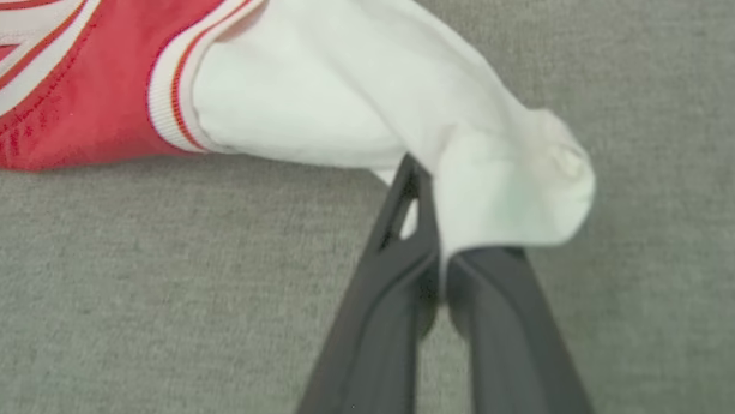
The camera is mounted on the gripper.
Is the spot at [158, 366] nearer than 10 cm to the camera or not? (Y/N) N
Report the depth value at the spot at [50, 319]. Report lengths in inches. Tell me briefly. The spot at [50, 319] sits 7.6 in from the camera.
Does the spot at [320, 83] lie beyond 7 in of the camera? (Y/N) N
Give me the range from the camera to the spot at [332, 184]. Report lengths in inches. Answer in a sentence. In this image, the depth of the spot at [332, 184] is roughly 7.0 in.
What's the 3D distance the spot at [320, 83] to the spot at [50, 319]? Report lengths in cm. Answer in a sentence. The actual distance between the spot at [320, 83] and the spot at [50, 319] is close to 11.7 cm.
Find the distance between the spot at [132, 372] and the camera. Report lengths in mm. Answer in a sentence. Seen from the camera, the spot at [132, 372] lies at a depth of 177 mm.
